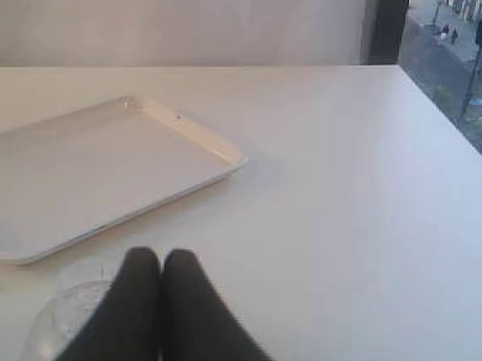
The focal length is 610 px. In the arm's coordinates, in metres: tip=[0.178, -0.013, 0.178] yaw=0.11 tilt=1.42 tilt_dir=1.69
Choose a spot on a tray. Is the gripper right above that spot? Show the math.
Tray: pixel (43, 186)
Spot straight below the gripper: below the image
Gap right in the image ≈ -0.096 m
Gap up in the image ≈ 0.338 m
Image right, in the arm's axes = (cos(yaw), sin(yaw)) = (cos(0.11), sin(0.11)) = (0.994, 0.110)
Image up, in the arm's axes = (-sin(yaw), cos(yaw)) = (-0.110, 0.994)
Move = gap right · image right + gap up · image up = -0.096 · (0.994, 0.110) + 0.338 · (-0.110, 0.994) = (-0.133, 0.325) m
Goal = tip + move = (0.178, -0.013) + (-0.133, 0.325) = (0.045, 0.312) m
Distance to move = √((-0.133)² + 0.325²) = 0.351 m
Lined up (within 0.02 m)? 0.351 ≥ 0.02, so no
